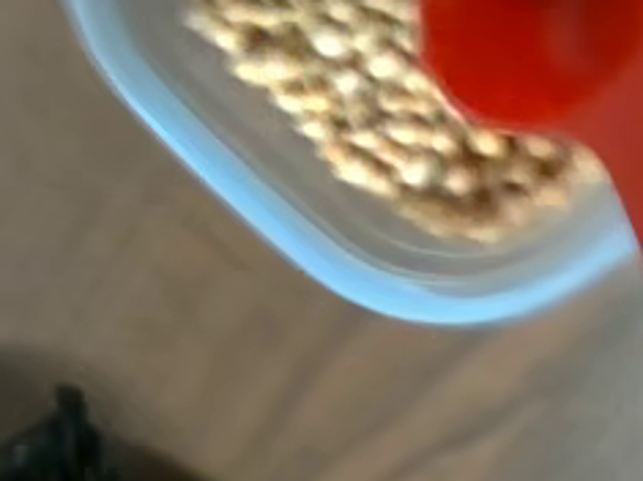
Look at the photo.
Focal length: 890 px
Q: Need depth of the spot at pixel [633, 277] from the camera. [metres] Leave out the unit.
A: 0.208
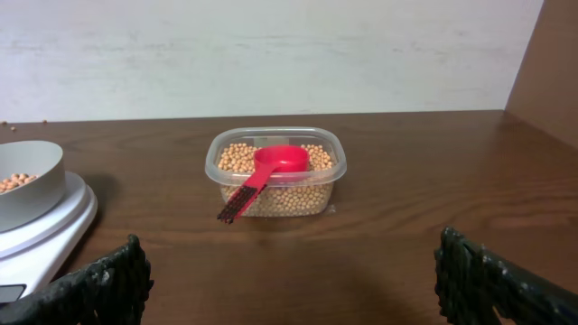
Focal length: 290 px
Q: Need depth of the spot at pixel [274, 306] from the camera. [metres] Leave out the unit.
A: 0.255
